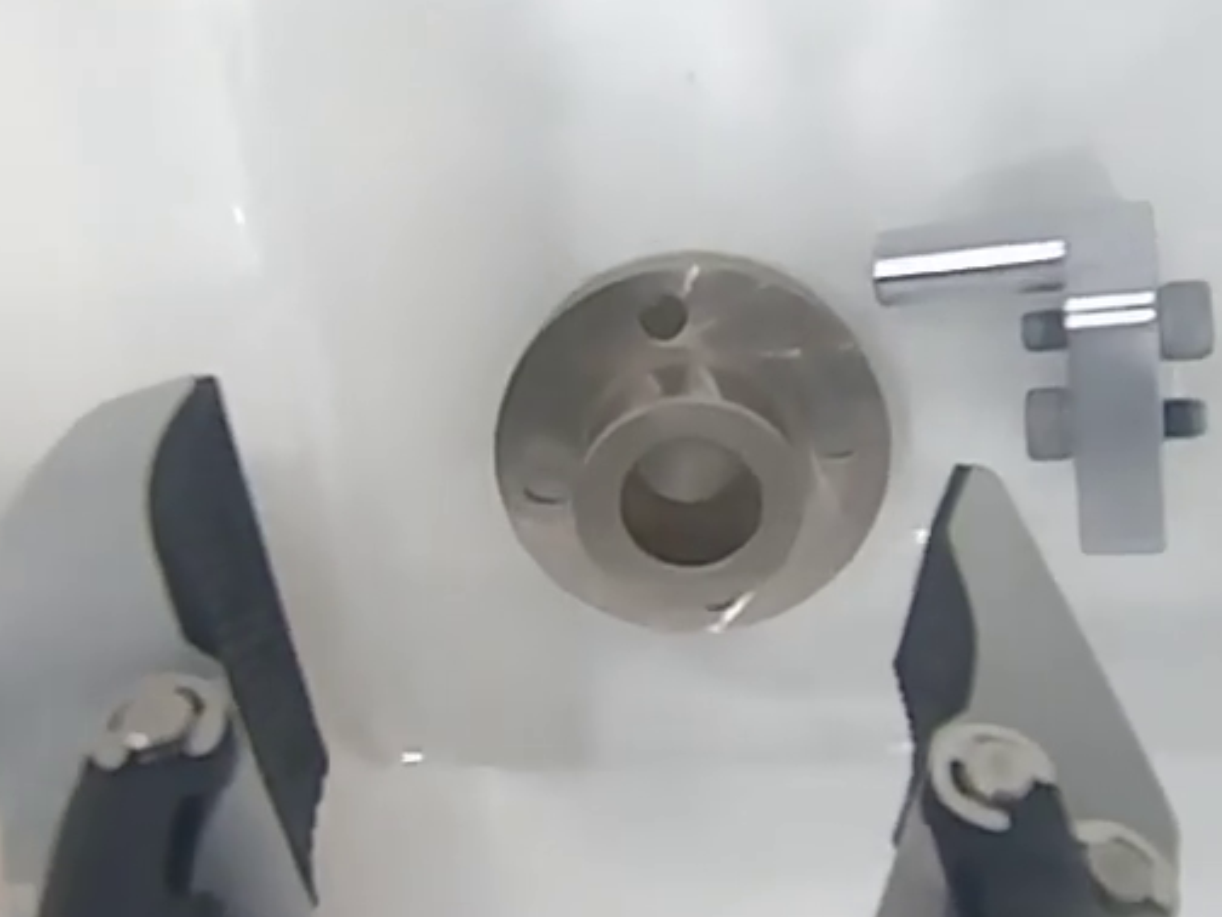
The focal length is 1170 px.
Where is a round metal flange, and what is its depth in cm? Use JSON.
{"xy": [689, 452], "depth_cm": 15.2}
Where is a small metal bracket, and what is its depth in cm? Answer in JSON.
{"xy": [1118, 319], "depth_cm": 13.8}
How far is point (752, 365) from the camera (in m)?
0.150
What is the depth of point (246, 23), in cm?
14.9
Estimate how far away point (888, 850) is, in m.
0.190
